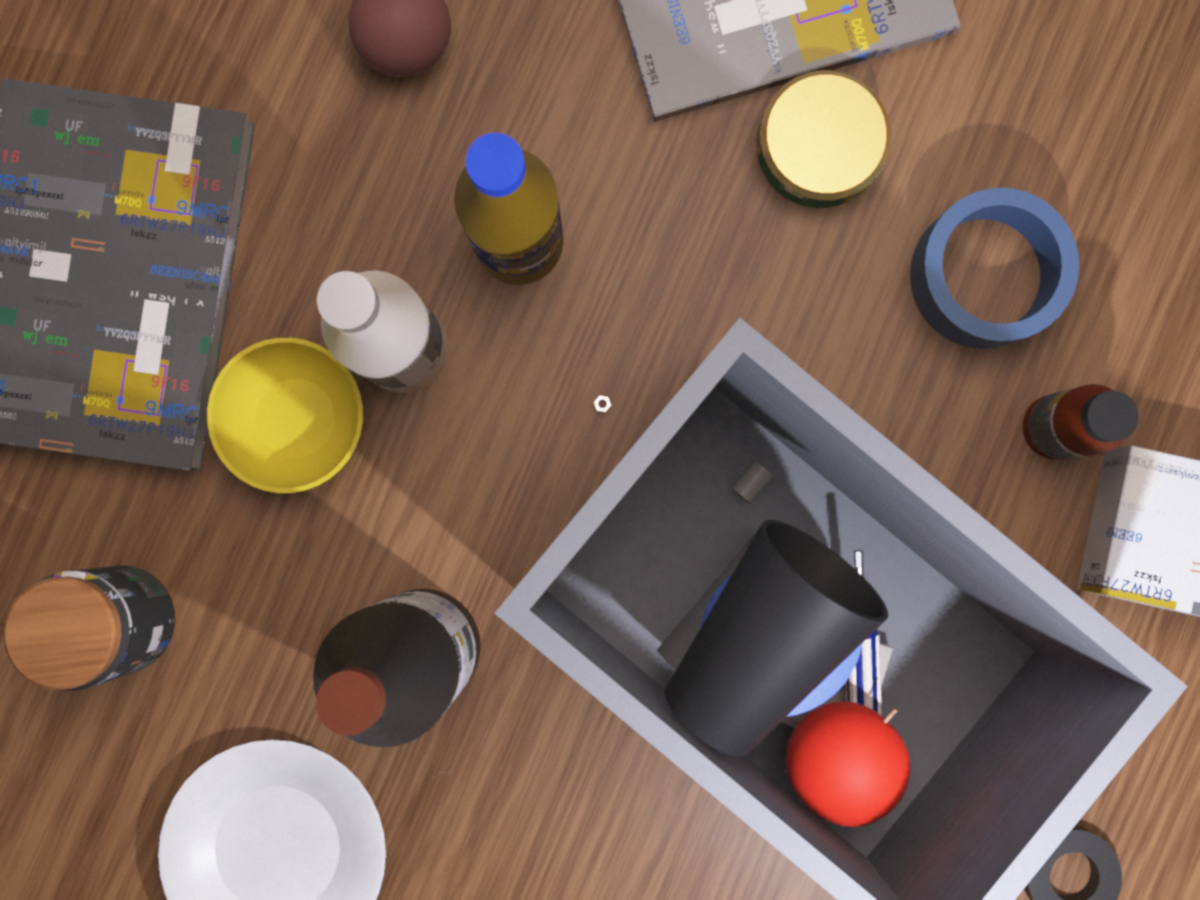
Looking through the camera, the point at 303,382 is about 1.017 metres away.
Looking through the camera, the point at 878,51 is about 1.016 metres away.
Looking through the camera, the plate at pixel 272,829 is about 1.005 metres away.
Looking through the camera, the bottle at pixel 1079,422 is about 0.921 metres away.
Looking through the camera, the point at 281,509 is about 1.017 metres away.
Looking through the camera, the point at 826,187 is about 0.990 metres away.
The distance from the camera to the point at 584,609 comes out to 1.012 metres.
